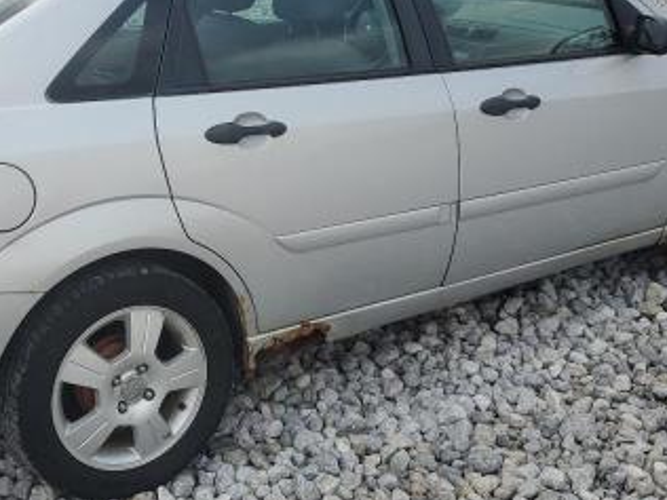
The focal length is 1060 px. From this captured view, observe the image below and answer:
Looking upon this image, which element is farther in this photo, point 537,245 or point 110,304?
point 537,245

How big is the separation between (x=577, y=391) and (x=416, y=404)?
58cm

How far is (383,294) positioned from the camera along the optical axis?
347cm

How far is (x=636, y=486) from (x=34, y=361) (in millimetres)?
1801

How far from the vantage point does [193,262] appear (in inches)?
119

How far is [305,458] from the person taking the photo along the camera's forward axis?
3.37m

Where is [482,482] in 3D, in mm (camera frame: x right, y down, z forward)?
(448, 703, 3258)

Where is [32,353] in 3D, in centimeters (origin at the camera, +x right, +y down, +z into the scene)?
(-79, 27, 275)

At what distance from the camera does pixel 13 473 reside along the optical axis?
3.22 metres

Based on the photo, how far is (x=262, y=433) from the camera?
11.4 ft

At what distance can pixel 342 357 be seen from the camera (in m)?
3.95

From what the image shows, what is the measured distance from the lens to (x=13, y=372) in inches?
109

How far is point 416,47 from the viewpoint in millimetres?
3380

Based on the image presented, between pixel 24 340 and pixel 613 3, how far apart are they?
240 cm

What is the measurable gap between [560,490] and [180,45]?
1.72 meters

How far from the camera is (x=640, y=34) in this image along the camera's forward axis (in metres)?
3.81

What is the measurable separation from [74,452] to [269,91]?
1.17 m

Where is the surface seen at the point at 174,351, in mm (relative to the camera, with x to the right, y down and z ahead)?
(-468, 297, 3087)

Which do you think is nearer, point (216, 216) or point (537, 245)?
point (216, 216)

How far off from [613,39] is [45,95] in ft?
7.00

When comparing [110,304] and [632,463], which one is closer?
[110,304]
